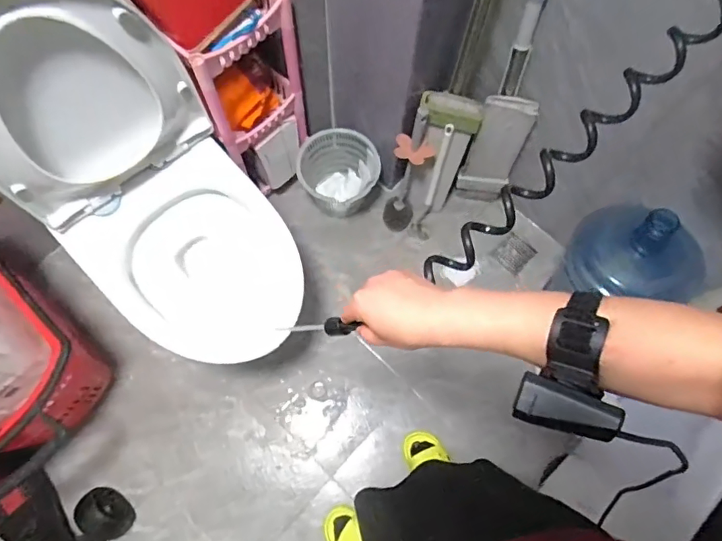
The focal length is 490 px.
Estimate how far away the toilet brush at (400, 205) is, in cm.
133.7
